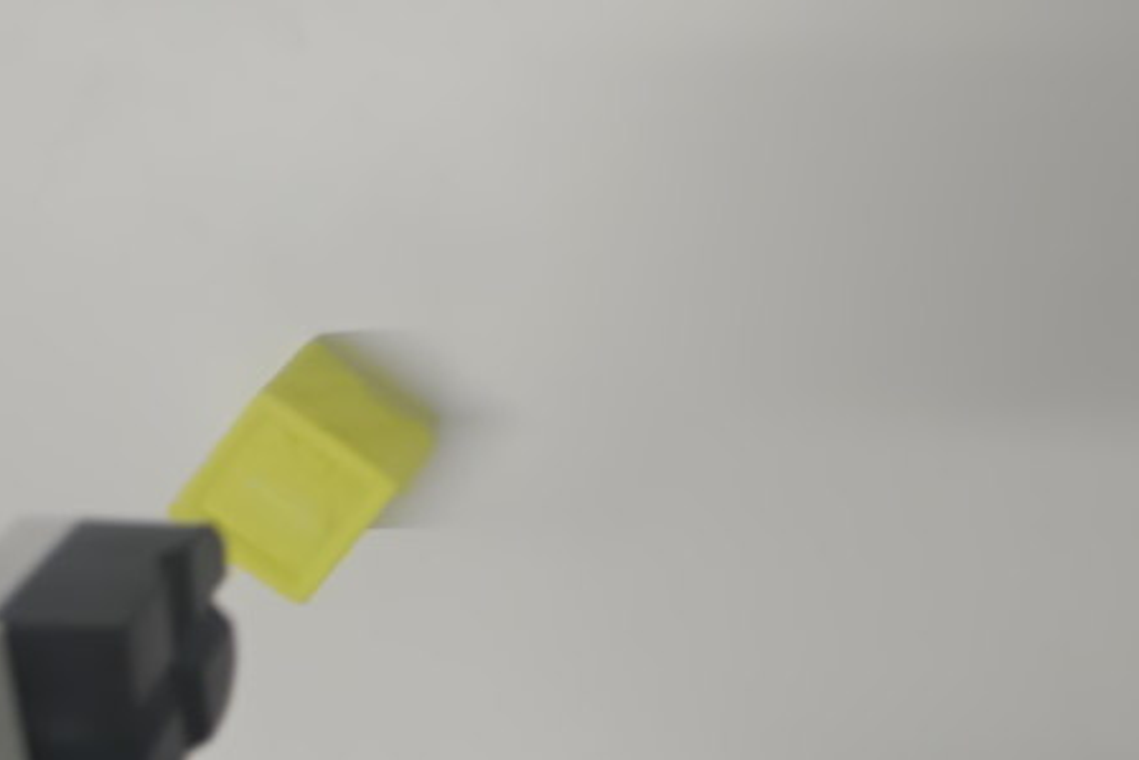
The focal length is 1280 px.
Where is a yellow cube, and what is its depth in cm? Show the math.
Pixel: (306, 466)
Edges: (237, 564), (388, 369)
Size in pixels = √((388 − 237)² + (564 − 369)²) = 247 px
Real size ≈ 8.3 cm
Depth = focal length × real size / size in pixels = 1280 × 8.3 / 247 = 43.0 cm
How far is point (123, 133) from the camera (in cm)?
44.5
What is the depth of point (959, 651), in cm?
48.9
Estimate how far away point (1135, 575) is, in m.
0.482
